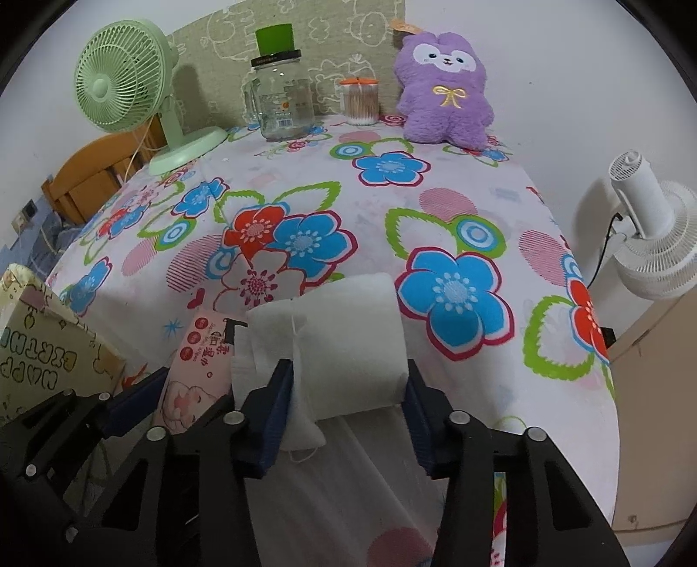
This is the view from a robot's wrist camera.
* **farther object (the surface at (250, 445) | the surface at (297, 441)):** The surface at (297, 441).
* **spatial distance the surface at (349, 364) to the folded white soft cloth at (344, 340):** 1 cm.
* **the folded white soft cloth at (344, 340) z-depth:** 11 cm.
* **distance from camera to the surface at (519, 408):** 11 cm.
* **the surface at (349, 364) depth:** 11 cm.
* **the surface at (279, 191) depth (from camera):** 25 cm.
